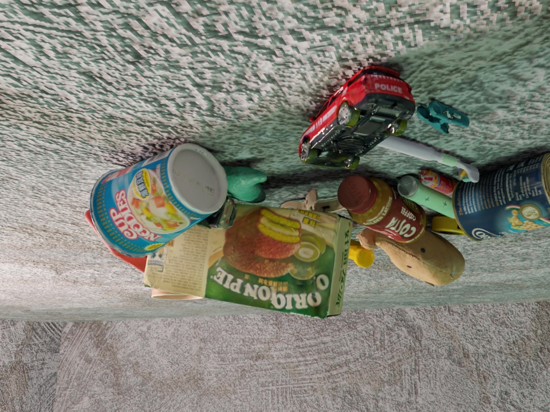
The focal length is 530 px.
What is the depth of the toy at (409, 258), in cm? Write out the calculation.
Edges: (363, 229), (456, 279)
True size ≈ 16.1 cm
Size in the image = sqrt((456 - 363)^2 + (279 - 229)^2) = 106 px
Depth = focal length * true size / size in the image = 530 * 16.1 / 106 = 80.5 cm
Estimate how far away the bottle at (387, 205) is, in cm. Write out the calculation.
Edges: (341, 181), (419, 236)
True size ≈ 11.6 cm
Size in the image = sqrt((419 - 341)^2 + (236 - 181)^2) = 95 px
Depth = focal length * true size / size in the image = 530 * 11.6 / 95 = 64.7 cm
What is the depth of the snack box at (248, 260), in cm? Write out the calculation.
Edges: (148, 256), (345, 284)
True size ≈ 23.3 cm
Size in the image = sqrt((345 - 148)^2 + (284 - 256)^2) = 199 px
Depth = focal length * true size / size in the image = 530 * 23.3 / 199 = 62.1 cm
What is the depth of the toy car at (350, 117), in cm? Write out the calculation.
Edges: (302, 161), (396, 71)
True size ≈ 10.2 cm
Size in the image = sqrt((396 - 302)^2 + (161 - 71)^2) = 130 px
Depth = focal length * true size / size in the image = 530 * 10.2 / 130 = 41.6 cm
